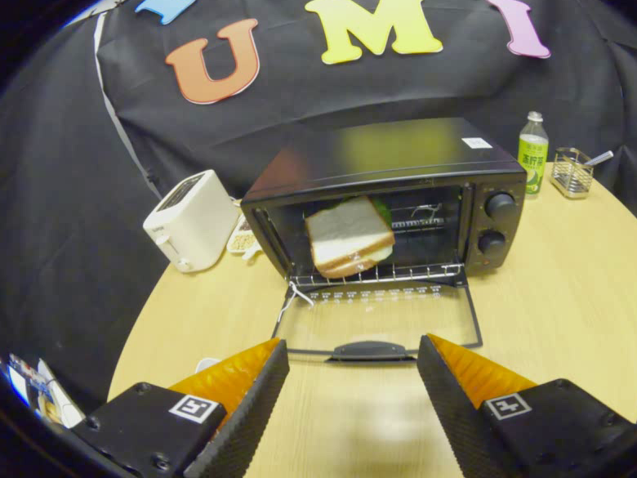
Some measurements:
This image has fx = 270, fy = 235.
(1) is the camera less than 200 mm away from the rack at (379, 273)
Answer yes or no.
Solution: No
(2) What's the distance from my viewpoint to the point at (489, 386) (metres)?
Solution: About 0.073 m
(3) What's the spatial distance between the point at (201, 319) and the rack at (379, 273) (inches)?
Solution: About 12.8 in
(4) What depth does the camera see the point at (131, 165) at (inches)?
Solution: About 30.7 in
